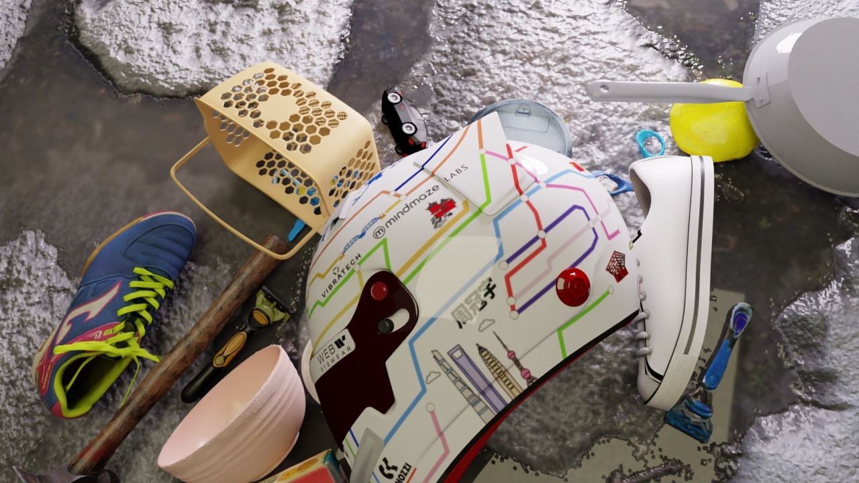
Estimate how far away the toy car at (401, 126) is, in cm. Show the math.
Opposite edges: (388, 88), (417, 151)
Physical span ~ 8.0 cm
Span in the image = sqrt((417 - 388)**2 + (151 - 88)**2) = 69 px
Focal length ~ 620 px
Depth = focal length * physical span / span in the image = 620 * 8.0 / 69 = 71.9 cm
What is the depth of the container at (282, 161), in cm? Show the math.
Opposite edges: (194, 97), (325, 223)
Physical span ~ 19.2 cm
Span in the image = sqrt((325 - 194)**2 + (223 - 97)**2) = 182 px
Depth = focal length * physical span / span in the image = 620 * 19.2 / 182 = 65.4 cm
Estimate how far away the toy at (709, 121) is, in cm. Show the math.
Opposite edges: (670, 129), (754, 130)
Physical span ~ 8.8 cm
Span in the image = sqrt((754 - 670)**2 + (130 - 129)**2) = 84 px
Depth = focal length * physical span / span in the image = 620 * 8.8 / 84 = 65.0 cm
